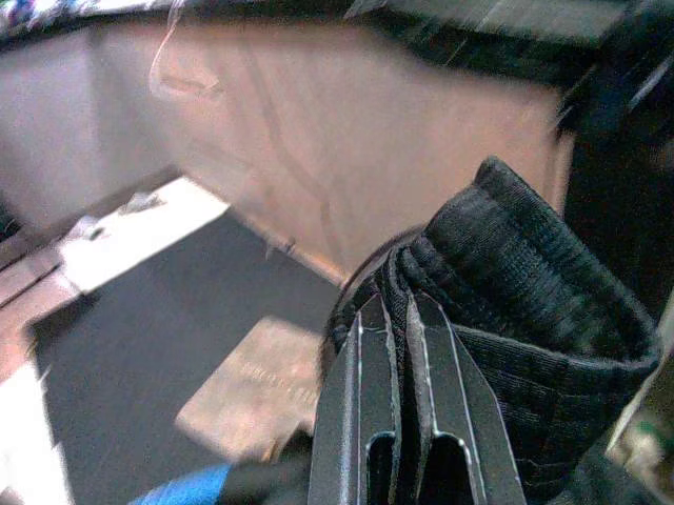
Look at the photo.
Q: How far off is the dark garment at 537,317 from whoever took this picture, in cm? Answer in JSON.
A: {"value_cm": 12.2}
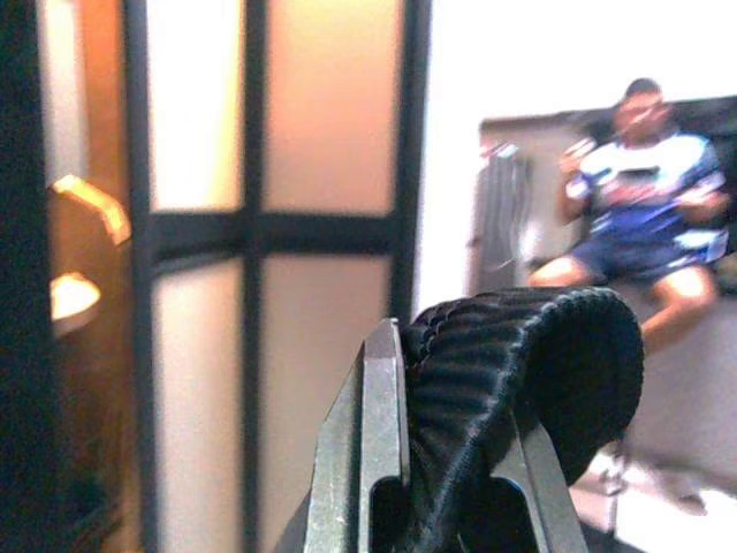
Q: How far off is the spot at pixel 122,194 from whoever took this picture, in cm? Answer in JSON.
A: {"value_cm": 56.3}
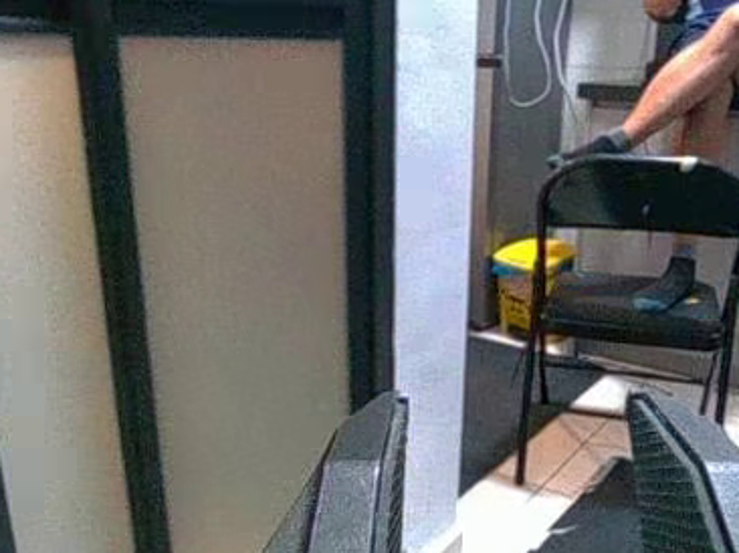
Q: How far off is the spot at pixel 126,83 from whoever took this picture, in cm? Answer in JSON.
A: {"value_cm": 89.9}
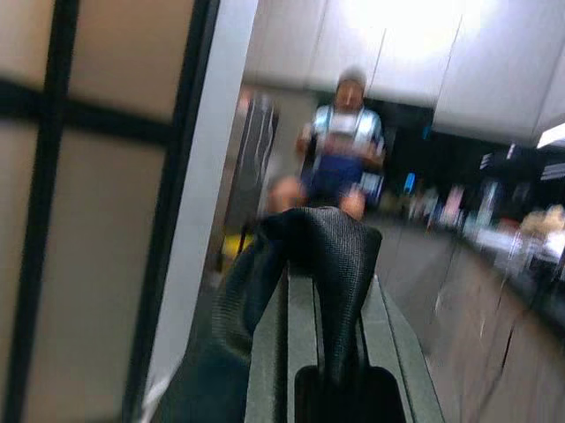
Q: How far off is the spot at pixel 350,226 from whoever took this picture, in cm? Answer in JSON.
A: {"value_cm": 9.1}
